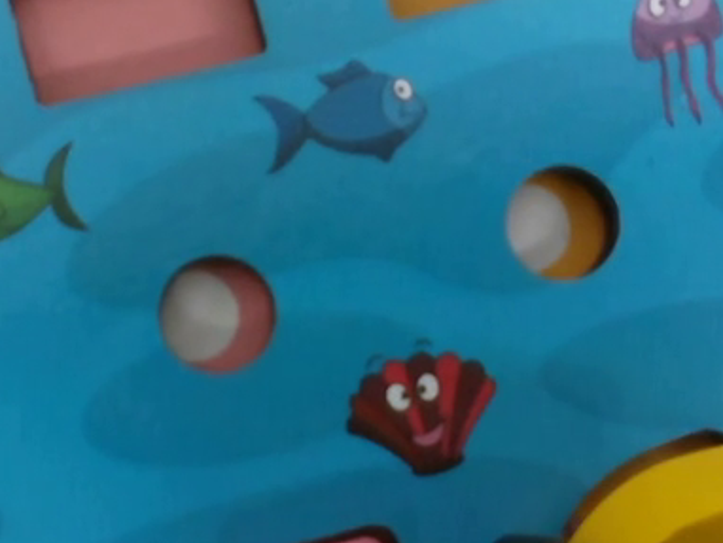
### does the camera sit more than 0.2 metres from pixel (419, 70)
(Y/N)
N

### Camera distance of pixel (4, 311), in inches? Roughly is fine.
5

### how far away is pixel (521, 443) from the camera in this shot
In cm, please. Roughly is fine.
13

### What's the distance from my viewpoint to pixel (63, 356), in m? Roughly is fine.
0.12

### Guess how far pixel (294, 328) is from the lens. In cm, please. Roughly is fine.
12

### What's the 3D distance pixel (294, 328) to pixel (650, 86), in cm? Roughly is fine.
5

